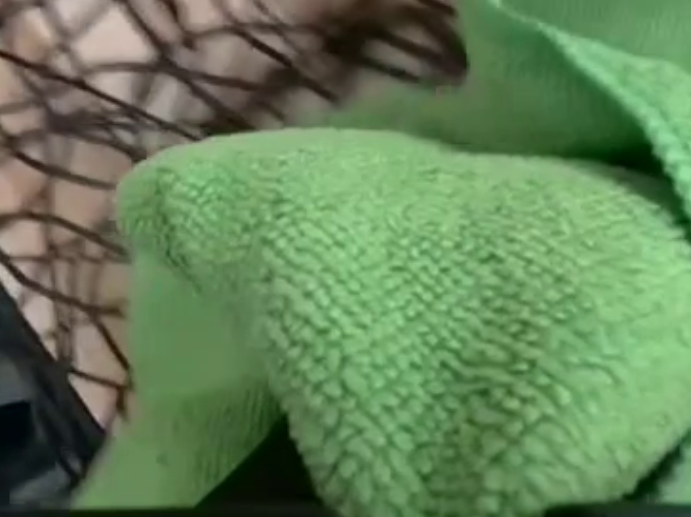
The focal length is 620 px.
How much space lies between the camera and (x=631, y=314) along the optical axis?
0.075 meters

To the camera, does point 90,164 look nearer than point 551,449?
No

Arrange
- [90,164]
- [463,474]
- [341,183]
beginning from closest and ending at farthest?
[463,474] < [341,183] < [90,164]

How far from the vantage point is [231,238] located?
0.280 feet

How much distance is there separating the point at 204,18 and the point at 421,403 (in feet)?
0.543

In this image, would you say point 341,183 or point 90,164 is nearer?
point 341,183

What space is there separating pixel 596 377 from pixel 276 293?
1.52 inches

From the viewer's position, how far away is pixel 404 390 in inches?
2.79

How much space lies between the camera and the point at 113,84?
0.673 feet

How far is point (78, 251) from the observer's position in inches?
8.79

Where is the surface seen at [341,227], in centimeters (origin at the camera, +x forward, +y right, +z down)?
(8.2, -0.1, -0.4)

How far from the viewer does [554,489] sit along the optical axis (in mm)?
61

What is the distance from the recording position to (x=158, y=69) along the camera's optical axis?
20.3cm

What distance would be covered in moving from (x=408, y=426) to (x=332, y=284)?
0.020m

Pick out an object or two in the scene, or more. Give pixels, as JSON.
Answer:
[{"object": "green towel", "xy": [436, 504]}]

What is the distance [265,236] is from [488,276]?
2.9cm

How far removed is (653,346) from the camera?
0.245ft

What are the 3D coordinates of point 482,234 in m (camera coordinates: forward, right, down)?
(0.082, 0.018, -0.003)
